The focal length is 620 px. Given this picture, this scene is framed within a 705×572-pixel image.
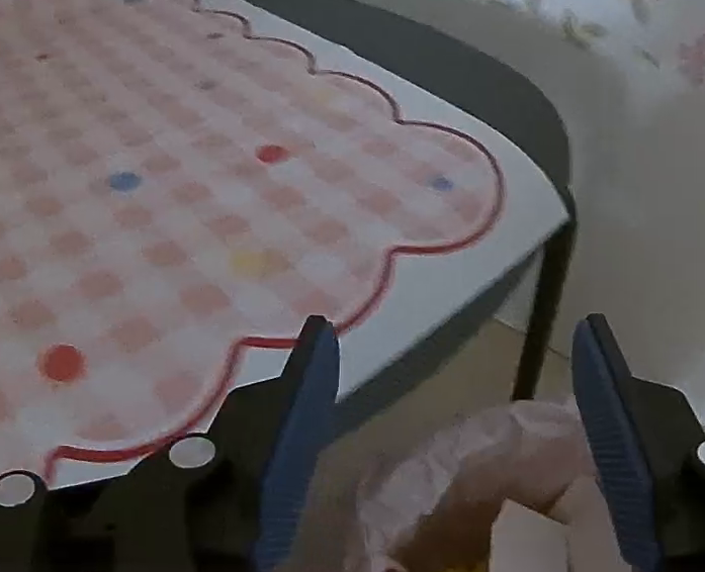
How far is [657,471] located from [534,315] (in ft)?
1.209

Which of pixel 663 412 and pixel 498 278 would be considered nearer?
pixel 663 412

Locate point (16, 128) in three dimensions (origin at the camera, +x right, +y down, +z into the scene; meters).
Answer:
(-0.187, -0.076, 0.301)

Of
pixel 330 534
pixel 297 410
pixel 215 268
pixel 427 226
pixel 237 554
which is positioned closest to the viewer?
pixel 237 554

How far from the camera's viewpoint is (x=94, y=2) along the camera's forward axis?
16.96 inches

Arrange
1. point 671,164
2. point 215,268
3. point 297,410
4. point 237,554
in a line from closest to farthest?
point 237,554, point 297,410, point 215,268, point 671,164

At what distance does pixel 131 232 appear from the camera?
251mm

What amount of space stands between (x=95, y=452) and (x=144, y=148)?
0.164 m

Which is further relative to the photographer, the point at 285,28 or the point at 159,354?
the point at 285,28

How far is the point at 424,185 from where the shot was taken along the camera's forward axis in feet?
0.937

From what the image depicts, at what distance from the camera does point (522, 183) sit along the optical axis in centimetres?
29.8

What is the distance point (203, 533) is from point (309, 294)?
6.57 inches

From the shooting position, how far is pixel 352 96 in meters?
0.336

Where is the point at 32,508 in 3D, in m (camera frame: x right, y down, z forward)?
(-0.043, 0.031, 0.072)

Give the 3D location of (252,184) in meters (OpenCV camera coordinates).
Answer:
(-0.046, -0.045, 0.282)

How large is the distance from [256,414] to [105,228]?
0.186 meters

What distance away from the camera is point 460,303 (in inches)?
10.16

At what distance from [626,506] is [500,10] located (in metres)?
0.609

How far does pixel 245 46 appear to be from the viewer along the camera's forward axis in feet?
1.245

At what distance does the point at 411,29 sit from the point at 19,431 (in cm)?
35.0

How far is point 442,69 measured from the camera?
36.3 centimetres

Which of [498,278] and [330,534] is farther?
[330,534]

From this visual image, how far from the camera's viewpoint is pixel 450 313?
0.836ft
